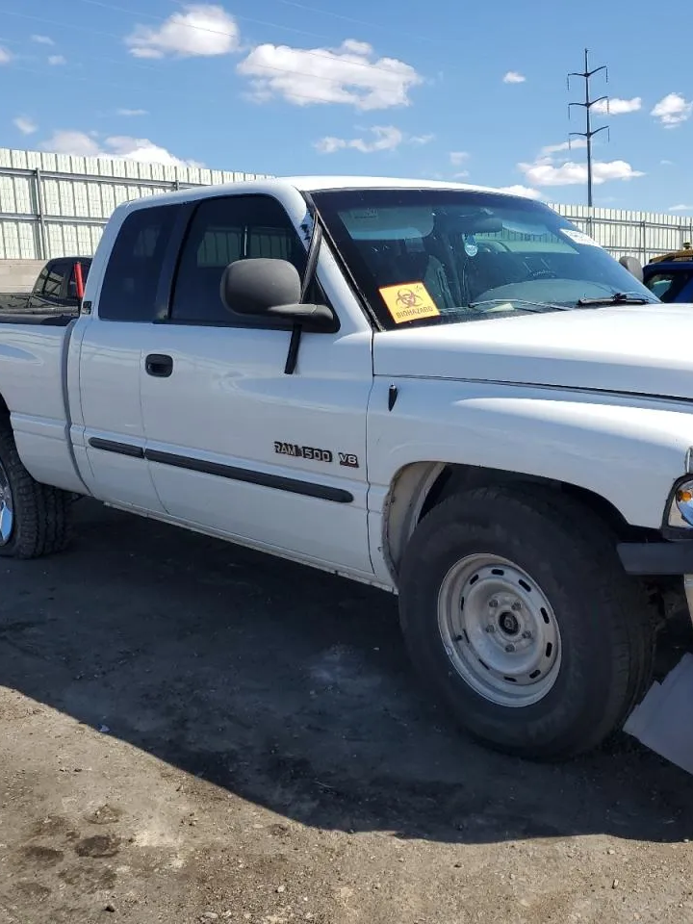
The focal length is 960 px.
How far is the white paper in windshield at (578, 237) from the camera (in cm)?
451.6
